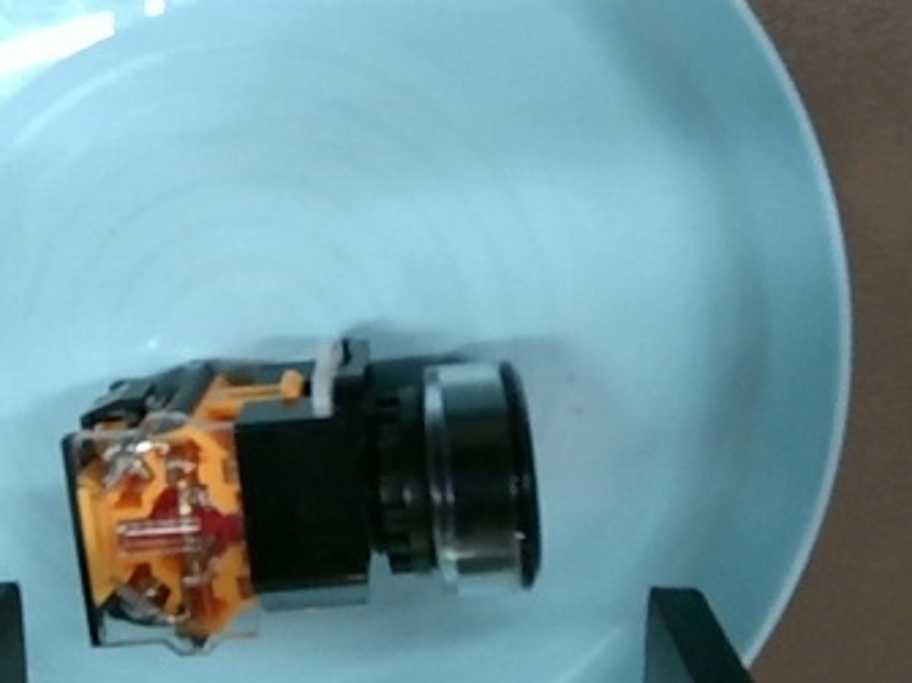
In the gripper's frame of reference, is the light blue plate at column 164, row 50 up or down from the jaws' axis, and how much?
Up: 9.2 cm

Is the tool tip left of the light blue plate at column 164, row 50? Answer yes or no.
No

